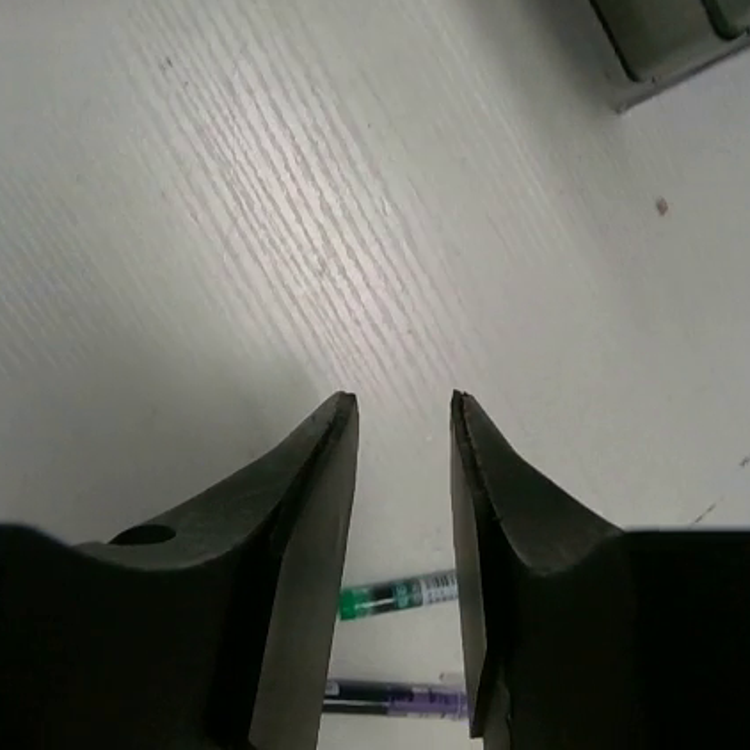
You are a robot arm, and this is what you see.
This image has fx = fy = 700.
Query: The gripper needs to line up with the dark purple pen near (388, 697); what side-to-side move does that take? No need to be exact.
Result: 1 centimetre to the left
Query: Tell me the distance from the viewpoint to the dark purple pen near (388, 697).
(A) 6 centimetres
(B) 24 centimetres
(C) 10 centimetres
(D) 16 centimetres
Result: (B)
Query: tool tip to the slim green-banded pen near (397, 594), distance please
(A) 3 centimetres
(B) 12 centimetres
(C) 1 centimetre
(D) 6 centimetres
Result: (B)
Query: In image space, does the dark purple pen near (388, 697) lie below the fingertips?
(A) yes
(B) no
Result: (A)
